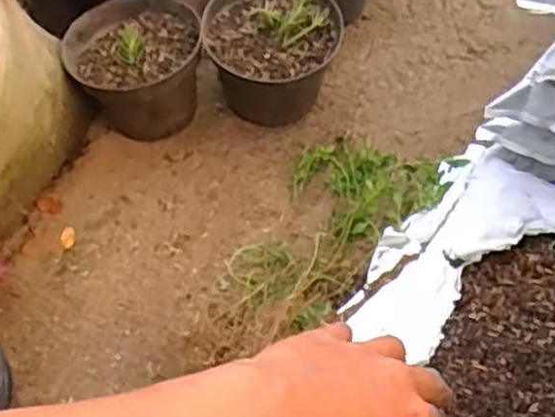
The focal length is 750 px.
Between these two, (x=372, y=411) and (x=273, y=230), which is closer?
(x=372, y=411)

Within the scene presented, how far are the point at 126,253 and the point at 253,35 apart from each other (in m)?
0.26

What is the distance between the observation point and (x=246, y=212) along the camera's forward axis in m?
0.80

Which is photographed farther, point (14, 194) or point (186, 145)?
point (186, 145)

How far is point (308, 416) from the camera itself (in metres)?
0.32

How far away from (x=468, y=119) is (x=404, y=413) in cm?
55.6

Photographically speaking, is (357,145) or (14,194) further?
(357,145)

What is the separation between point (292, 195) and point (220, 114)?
140 mm

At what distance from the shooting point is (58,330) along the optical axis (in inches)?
28.98

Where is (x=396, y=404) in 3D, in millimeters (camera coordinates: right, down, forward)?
(58, 95, 360)

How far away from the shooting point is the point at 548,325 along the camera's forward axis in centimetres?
62.9

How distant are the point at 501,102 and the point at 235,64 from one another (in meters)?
0.27

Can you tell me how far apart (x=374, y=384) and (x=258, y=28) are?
520 millimetres

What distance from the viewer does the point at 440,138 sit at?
845 mm

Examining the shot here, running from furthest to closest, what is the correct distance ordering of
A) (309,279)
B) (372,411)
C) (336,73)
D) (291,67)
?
(336,73) > (291,67) > (309,279) > (372,411)

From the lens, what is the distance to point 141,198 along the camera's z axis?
2.658 ft

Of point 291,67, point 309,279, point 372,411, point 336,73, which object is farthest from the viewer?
point 336,73

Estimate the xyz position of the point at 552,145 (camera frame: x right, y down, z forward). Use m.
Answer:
(0.272, -0.063, 0.733)

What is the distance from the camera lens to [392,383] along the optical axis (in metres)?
0.37

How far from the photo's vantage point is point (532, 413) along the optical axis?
23.09 inches

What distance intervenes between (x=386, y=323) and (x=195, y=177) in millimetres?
282

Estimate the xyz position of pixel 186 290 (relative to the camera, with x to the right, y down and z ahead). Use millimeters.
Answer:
(-93, 83, 761)

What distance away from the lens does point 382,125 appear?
855 millimetres
